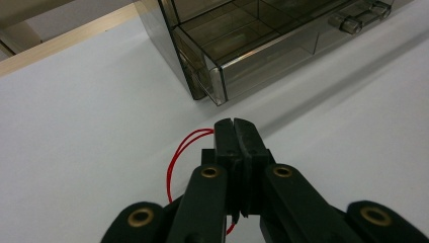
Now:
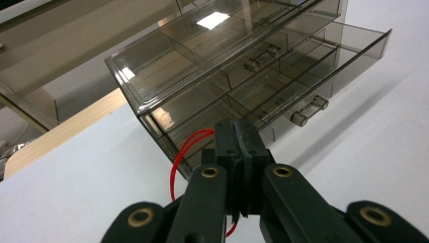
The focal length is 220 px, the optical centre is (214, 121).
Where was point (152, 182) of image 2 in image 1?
[153, 100]
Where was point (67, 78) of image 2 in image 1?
[56, 18]
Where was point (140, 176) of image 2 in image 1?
[138, 94]
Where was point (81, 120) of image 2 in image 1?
[71, 39]
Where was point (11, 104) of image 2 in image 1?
out of view
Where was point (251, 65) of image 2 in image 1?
out of view
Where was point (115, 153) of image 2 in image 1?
[111, 69]
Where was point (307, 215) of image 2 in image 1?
on the gripper
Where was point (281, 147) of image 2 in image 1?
[310, 76]
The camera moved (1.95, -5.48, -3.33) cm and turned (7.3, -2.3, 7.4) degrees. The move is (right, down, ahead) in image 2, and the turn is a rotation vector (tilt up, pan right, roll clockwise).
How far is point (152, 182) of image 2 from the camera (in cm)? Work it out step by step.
Match in image 1: (153, 100)
Lens distortion: small
With the camera's turn undone = (153, 100) rotated by (-7.3, 2.3, -7.4) degrees = (162, 135)
Parallax in y = 135 - 182 = -47 px
Pixels from centre = 135 - 121 = 14 px
Depth = (focal length × move down - pixels from centre × move ahead) / parallax = (220 × (-5.48) - 14 × (-3.33)) / (-47) = (-1205.6 - (-46.62)) / (-47) = -1158.98 / (-47) = 24.7 cm
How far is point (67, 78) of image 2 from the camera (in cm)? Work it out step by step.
Match in image 1: (56, 18)
Lens distortion: small
With the camera's turn undone = (56, 18) rotated by (-7.3, 2.3, -7.4) degrees = (66, 71)
Parallax in y = 71 - 78 = -7 px, too small to triangulate
Depth by eye ≈ 209.1 cm
